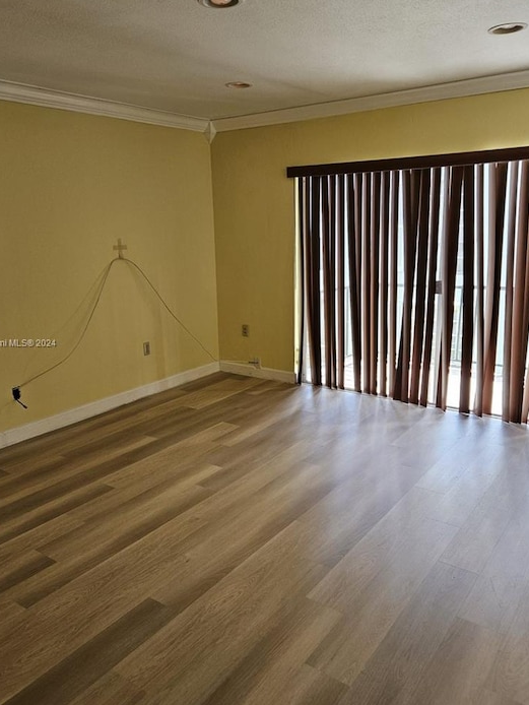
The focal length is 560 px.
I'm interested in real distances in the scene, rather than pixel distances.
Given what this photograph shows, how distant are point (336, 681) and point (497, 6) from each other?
8.81 feet

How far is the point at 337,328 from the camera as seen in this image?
479 centimetres

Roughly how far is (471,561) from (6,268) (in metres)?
3.22

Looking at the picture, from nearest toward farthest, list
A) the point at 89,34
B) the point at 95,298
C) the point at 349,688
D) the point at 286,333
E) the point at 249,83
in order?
the point at 349,688 → the point at 89,34 → the point at 249,83 → the point at 95,298 → the point at 286,333

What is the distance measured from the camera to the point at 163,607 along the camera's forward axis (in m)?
2.25

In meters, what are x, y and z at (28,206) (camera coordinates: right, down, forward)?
(-1.60, -0.99, 3.77)

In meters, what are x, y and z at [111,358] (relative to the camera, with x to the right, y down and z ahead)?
(-1.23, 0.04, 4.49)

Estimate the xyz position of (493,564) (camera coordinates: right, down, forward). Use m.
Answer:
(0.99, 0.92, 2.48)

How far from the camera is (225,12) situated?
2316 mm

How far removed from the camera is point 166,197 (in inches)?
189

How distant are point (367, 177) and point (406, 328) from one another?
1218mm

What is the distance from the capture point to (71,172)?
158 inches

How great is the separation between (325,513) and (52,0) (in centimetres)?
259

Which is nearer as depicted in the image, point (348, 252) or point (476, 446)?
point (476, 446)

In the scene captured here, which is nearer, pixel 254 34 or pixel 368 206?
pixel 254 34

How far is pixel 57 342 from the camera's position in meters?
4.07

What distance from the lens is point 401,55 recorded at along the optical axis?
3079 millimetres

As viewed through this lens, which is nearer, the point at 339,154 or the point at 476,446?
the point at 476,446

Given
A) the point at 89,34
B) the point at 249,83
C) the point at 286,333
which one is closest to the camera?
the point at 89,34

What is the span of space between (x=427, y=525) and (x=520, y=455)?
3.63 feet

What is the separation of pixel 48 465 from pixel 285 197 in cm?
289

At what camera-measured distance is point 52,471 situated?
11.3 feet

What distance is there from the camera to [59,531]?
2.80 m
